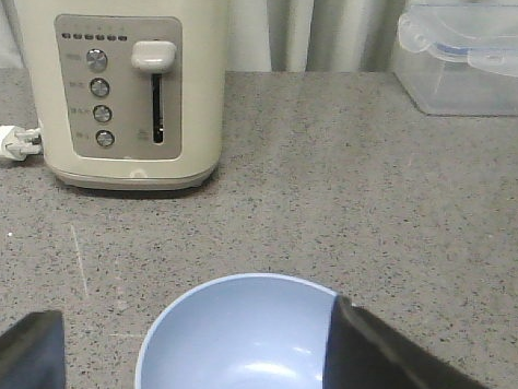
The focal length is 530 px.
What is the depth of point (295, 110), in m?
0.574
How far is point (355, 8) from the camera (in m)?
0.613
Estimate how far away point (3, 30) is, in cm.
61.2
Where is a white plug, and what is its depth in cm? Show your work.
Position in the image: (12, 145)
Opposite edges: (14, 126), (14, 161)
Size in the image = 161 - 126 = 35 px
Physical size ≈ 3.1 cm
Distance from the camera = focal length · physical size / size in the image = 530 · 3.1 / 35 = 46.9 cm
